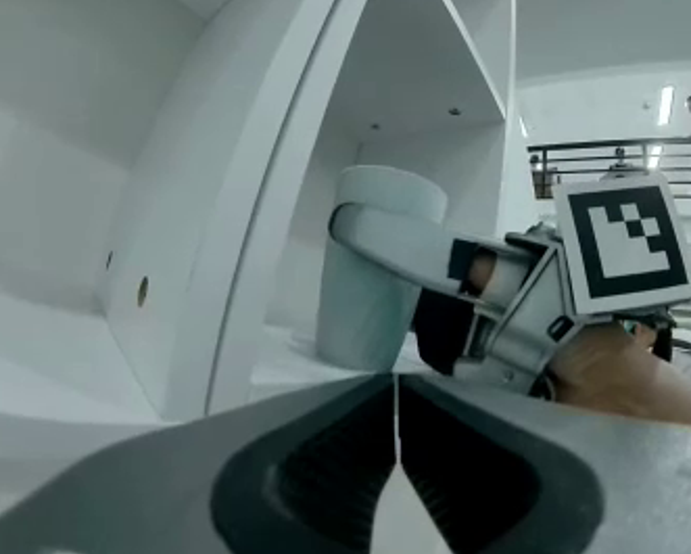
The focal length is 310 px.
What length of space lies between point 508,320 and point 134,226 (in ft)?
0.739

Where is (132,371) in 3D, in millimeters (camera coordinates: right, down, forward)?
(-96, 45, 134)

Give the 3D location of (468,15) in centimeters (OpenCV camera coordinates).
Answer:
(19.2, -42.1, 37.5)

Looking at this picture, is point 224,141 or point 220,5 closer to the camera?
point 224,141

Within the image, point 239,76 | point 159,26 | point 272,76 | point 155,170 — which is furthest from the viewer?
point 159,26

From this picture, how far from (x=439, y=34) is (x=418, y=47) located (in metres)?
0.028

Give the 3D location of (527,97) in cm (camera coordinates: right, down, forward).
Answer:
(259.0, -253.5, 356.2)

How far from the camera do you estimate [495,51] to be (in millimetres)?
336

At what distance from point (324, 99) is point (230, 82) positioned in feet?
0.173

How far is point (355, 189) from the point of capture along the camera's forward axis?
18.0 centimetres

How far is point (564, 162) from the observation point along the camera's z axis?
371.6 cm

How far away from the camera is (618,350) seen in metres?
0.126

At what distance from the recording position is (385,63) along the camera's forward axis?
0.280 meters

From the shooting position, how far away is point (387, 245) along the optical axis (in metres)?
0.158

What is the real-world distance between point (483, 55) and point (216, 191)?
0.440 m

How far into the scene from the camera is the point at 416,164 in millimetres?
398

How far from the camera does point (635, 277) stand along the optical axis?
0.105 metres

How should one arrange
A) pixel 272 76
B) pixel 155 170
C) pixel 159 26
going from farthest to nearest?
pixel 159 26, pixel 155 170, pixel 272 76

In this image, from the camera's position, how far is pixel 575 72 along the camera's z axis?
2.923 metres

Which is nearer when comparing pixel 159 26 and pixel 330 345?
pixel 330 345

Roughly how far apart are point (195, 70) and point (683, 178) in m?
5.205

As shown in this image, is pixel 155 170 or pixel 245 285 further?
pixel 155 170

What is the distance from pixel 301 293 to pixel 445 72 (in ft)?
1.082
